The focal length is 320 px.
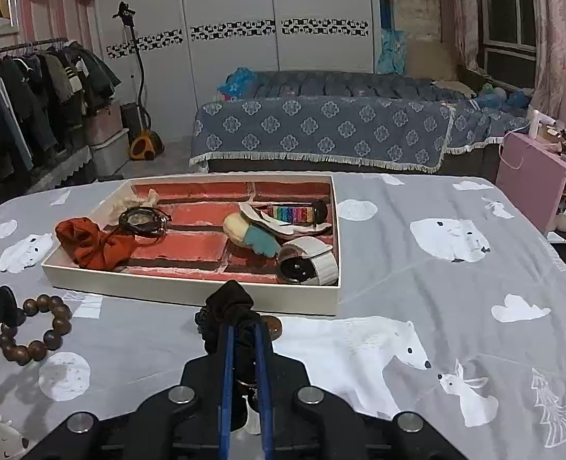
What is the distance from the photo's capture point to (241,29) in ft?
9.369

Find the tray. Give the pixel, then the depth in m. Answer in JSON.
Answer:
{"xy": [188, 288], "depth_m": 0.281}

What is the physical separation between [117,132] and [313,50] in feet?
7.046

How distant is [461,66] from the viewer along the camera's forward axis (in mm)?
2719

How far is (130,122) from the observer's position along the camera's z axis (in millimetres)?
2924

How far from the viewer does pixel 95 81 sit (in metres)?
2.015

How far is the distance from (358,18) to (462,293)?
342.2 cm

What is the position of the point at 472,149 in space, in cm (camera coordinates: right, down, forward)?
(102.6, -44.3, 149.0)

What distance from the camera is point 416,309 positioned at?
10.80 inches

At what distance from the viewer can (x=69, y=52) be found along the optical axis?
69.18 inches

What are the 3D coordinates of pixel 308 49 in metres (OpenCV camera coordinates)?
(0.312, -1.864, 2.980)

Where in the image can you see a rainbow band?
[293, 213]

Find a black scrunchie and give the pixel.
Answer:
[226, 310]

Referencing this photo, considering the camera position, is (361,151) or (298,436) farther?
(361,151)

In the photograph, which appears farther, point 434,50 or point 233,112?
point 434,50

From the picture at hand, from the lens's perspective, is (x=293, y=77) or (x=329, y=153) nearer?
(x=329, y=153)

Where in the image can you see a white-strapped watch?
(308, 262)

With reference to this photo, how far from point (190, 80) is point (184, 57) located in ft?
0.918

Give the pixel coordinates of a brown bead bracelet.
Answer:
(36, 331)

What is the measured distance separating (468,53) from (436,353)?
3403 mm

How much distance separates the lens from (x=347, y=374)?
0.738 ft

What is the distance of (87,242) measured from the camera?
1.041 feet
